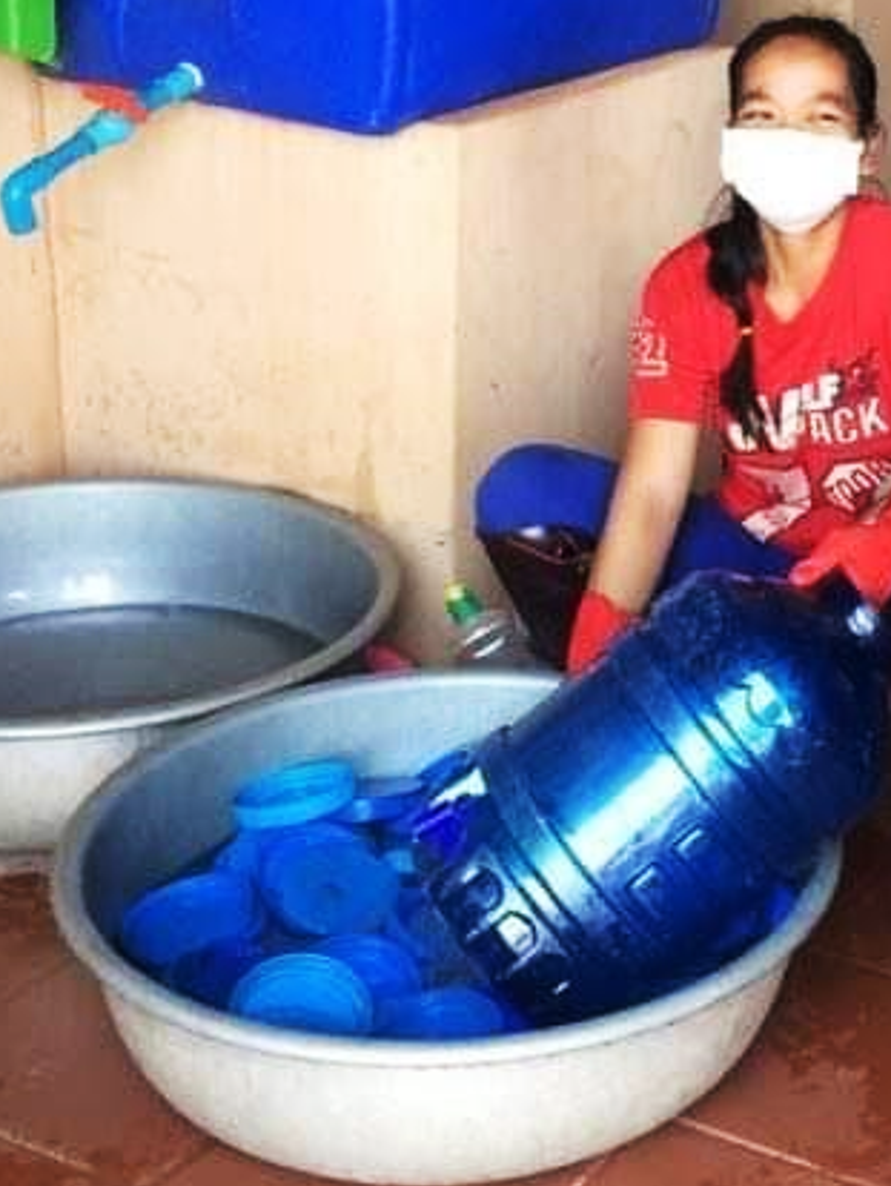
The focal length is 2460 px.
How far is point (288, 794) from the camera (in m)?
2.11
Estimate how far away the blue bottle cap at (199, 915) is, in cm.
198.5
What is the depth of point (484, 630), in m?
2.43
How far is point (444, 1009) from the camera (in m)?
1.88
